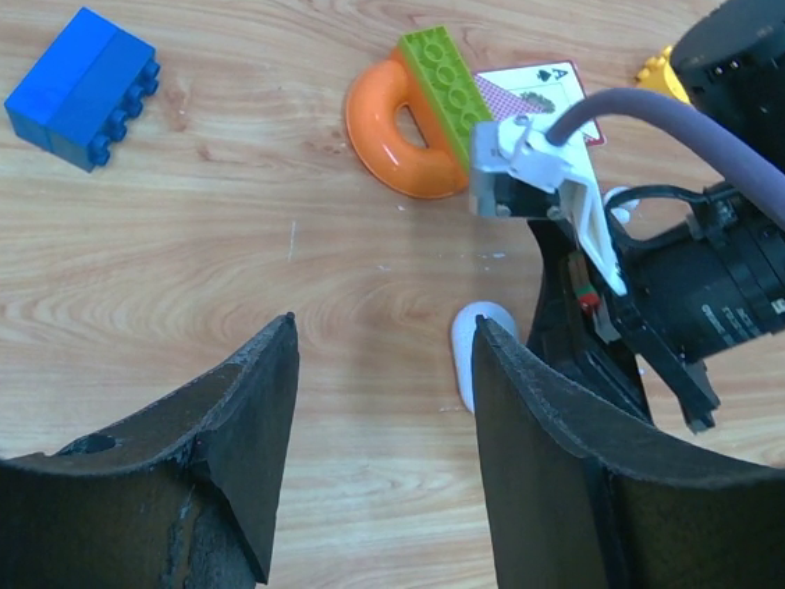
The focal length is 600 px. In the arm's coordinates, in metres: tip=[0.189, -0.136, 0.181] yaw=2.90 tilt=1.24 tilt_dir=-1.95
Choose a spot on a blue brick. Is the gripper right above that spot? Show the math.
Blue brick: pixel (74, 100)
Spot straight below the gripper: (257, 394)
Gap right in the image ≈ -0.101 m
Gap up in the image ≈ 0.125 m
Image right, in the arm's axes = (cos(yaw), sin(yaw)) = (cos(2.90), sin(2.90)) = (-0.971, 0.239)
Image up, in the arm's axes = (-sin(yaw), cos(yaw)) = (-0.239, -0.971)
Move = gap right · image right + gap up · image up = -0.101 · (-0.971, 0.239) + 0.125 · (-0.239, -0.971) = (0.068, -0.146) m
Target = tip + move = (0.189, -0.136) + (0.068, -0.146) = (0.257, -0.282) m
Length of the move = √(0.068² + (-0.146)²) = 0.161 m
Lined up (within 0.02 m)? 0.161 ≥ 0.02, so no
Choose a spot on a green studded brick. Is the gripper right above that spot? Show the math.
Green studded brick: pixel (426, 46)
Spot straight below the gripper: (257, 394)
Gap right in the image ≈ 0.078 m
Gap up in the image ≈ 0.205 m
Image right, in the arm's axes = (cos(yaw), sin(yaw)) = (cos(2.90), sin(2.90)) = (-0.971, 0.239)
Image up, in the arm's axes = (-sin(yaw), cos(yaw)) = (-0.239, -0.971)
Move = gap right · image right + gap up · image up = 0.078 · (-0.971, 0.239) + 0.205 · (-0.239, -0.971) = (-0.125, -0.180) m
Target = tip + move = (0.189, -0.136) + (-0.125, -0.180) = (0.064, -0.316) m
Length of the move = √((-0.125)² + (-0.180)²) = 0.219 m
Lined up (within 0.02 m)? 0.219 ≥ 0.02, so no
